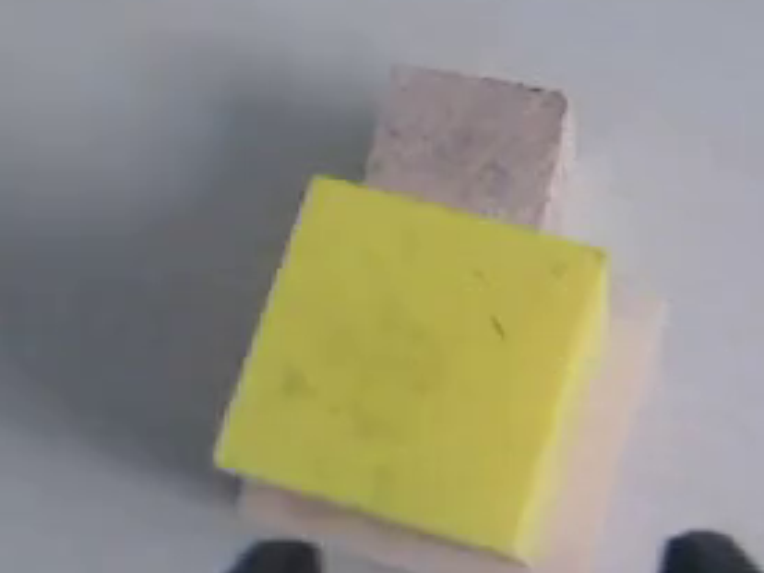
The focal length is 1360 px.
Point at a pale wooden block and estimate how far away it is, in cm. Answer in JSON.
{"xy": [474, 145], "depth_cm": 36.0}
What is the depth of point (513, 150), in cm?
35.7
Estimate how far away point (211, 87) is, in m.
0.429
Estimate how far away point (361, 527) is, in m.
0.309
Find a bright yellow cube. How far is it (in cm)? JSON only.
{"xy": [427, 341], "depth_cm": 25.6}
